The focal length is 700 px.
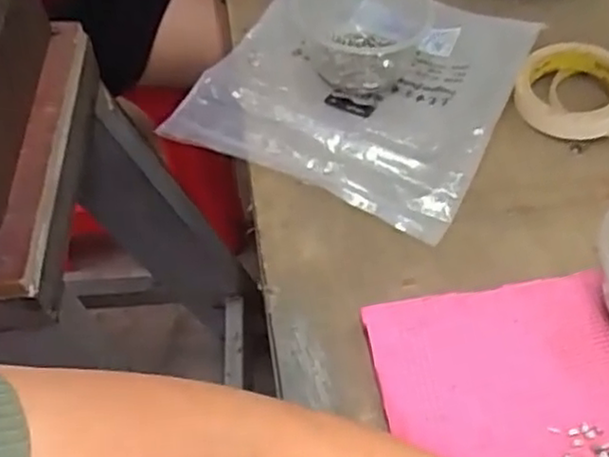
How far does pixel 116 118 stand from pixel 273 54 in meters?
0.26

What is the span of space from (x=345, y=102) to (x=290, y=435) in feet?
1.10

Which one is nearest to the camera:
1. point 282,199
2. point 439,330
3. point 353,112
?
point 439,330

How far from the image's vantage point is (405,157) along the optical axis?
54.2 centimetres

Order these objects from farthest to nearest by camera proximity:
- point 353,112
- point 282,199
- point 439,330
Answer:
point 353,112 > point 282,199 > point 439,330

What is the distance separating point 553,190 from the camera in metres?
0.52

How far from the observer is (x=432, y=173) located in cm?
53.1

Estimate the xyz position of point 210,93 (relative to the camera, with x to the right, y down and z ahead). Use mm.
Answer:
(-72, -109, 589)

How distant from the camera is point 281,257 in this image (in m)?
0.50

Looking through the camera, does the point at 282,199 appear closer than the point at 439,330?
No

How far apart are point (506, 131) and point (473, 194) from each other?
0.07 metres

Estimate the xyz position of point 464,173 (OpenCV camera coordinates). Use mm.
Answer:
(123, -42, 524)

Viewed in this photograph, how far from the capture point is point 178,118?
57.5 cm

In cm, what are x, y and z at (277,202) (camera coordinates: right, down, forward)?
(-1.7, -1.9, 52.3)

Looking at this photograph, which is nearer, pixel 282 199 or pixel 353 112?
pixel 282 199

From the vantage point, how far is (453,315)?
447mm

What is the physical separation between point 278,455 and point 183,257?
2.461ft

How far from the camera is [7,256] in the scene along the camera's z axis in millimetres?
545

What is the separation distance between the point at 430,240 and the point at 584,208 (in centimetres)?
12.5

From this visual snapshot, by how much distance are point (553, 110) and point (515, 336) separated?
0.21 metres

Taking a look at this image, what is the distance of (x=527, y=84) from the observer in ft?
1.85

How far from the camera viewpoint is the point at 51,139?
0.61 metres

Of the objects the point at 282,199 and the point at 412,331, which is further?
the point at 282,199
